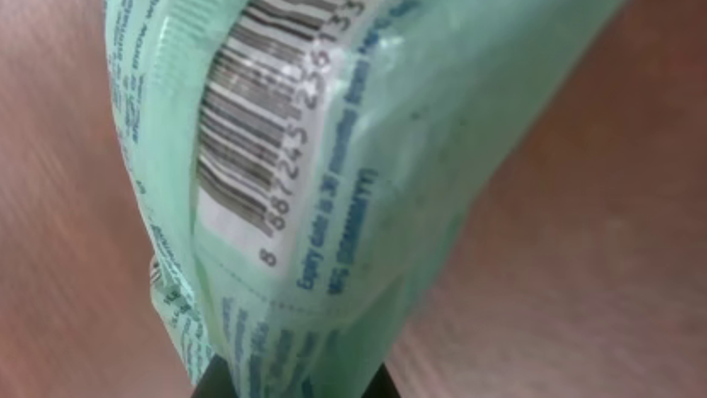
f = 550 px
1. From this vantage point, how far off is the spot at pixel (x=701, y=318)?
17.1 cm.
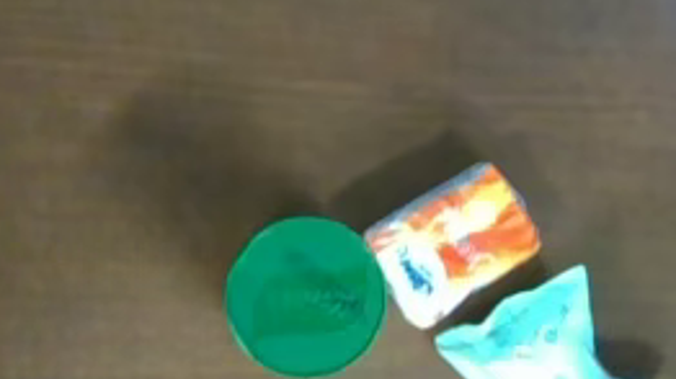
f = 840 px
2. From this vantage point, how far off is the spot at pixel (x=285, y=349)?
33.9 cm.
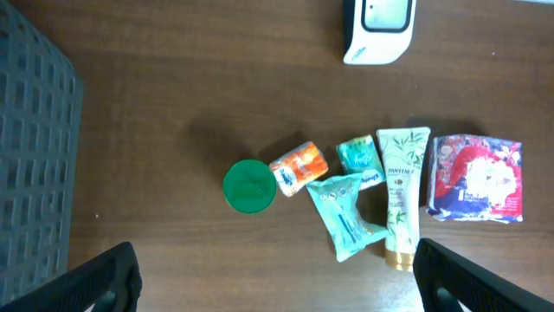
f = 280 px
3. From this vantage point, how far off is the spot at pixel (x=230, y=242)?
41.7 cm.
